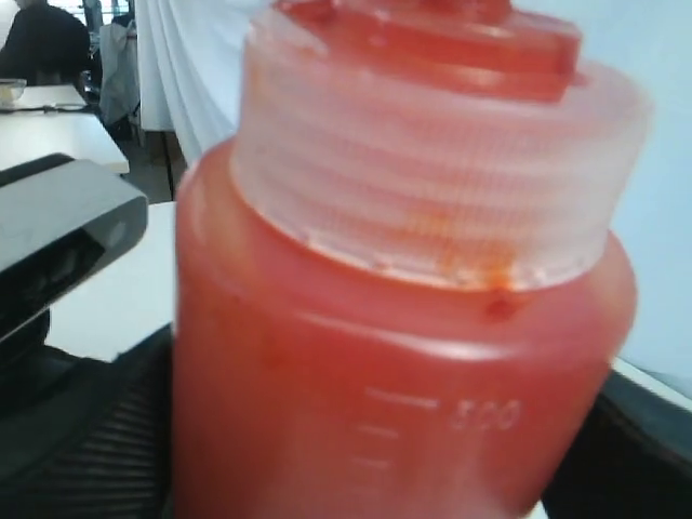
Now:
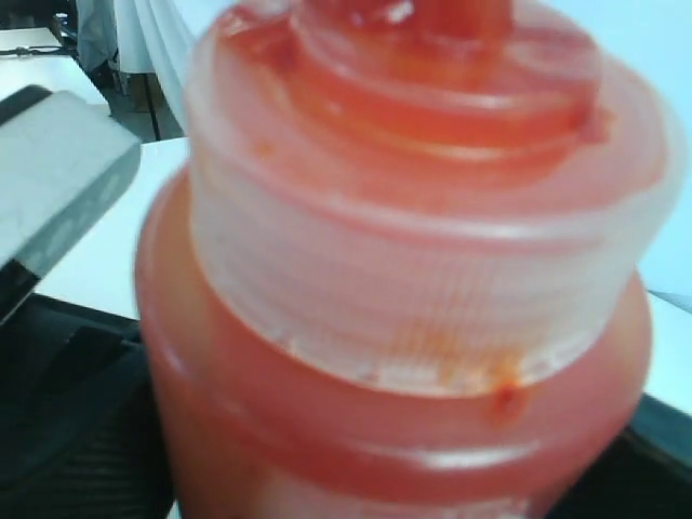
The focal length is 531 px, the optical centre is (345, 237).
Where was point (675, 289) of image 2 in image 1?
[676, 376]
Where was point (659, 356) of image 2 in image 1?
hidden
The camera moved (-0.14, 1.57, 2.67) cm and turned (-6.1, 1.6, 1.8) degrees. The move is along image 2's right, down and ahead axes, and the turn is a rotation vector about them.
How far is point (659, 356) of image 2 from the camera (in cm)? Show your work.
Same point in image 1: hidden, so can't triangulate
Depth: about 35.8 cm
